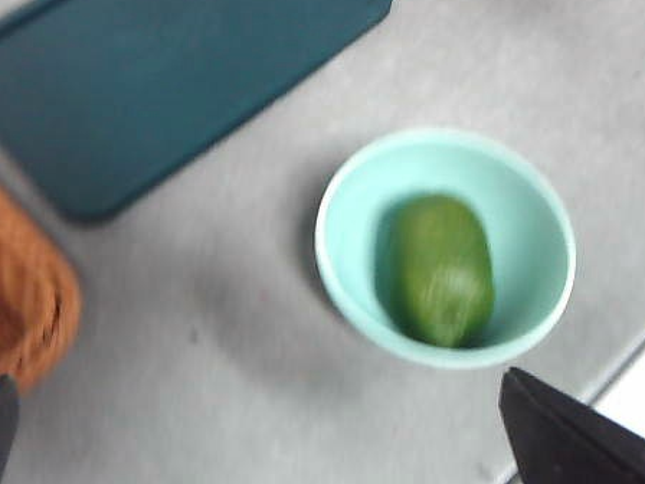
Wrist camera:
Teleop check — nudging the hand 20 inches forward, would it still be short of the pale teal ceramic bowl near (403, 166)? no
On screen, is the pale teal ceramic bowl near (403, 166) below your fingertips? No.
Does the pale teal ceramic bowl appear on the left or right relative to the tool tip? Pretty sure it's right.
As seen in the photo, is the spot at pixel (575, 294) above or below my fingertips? The spot at pixel (575, 294) appears above the fingertips in the photo.
